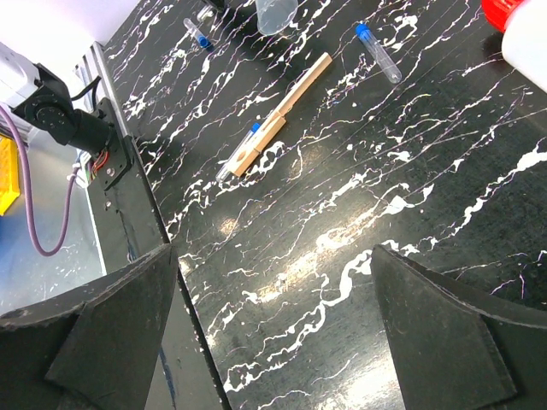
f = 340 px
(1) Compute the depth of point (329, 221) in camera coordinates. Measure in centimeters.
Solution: Approx. 33.6 cm.
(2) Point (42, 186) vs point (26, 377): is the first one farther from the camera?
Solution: Yes.
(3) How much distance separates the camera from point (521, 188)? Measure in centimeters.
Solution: Approx. 25.8 cm.
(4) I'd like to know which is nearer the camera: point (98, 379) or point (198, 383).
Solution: Point (98, 379).
